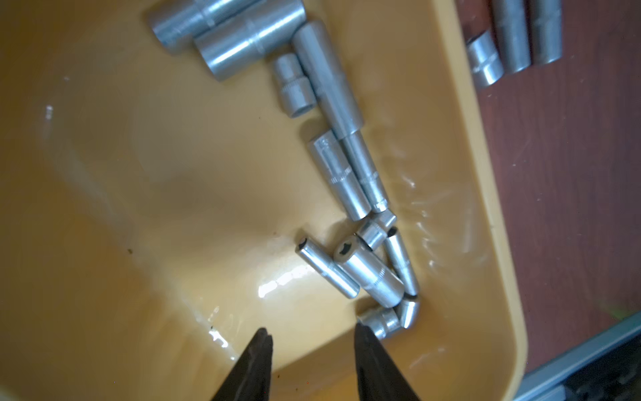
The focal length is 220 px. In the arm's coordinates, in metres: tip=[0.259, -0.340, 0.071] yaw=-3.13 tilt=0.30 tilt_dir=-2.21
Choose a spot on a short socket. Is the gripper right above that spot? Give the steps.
Short socket: pixel (381, 320)
Spot straight below the gripper: (302, 267)
Error right in the image ≈ 0.052 m
Error up in the image ≈ -0.039 m
Image right, in the arm's axes = (cos(yaw), sin(yaw)) = (cos(-3.13), sin(-3.13)) = (-1.000, -0.012)
Image up, in the arm's axes = (-sin(yaw), cos(yaw)) = (0.012, -1.000)
Move = error right × image right + error up × image up = 0.052 × (-1.000, -0.012) + (-0.039) × (0.012, -1.000) = (-0.052, 0.038) m
Goal = tip + move = (0.259, -0.340) + (-0.052, 0.038) = (0.207, -0.302) m
Length of the move = √((-0.052)² + 0.038²) = 0.064 m
Lined up (within 0.02 m)? 0.064 ≥ 0.02, so no
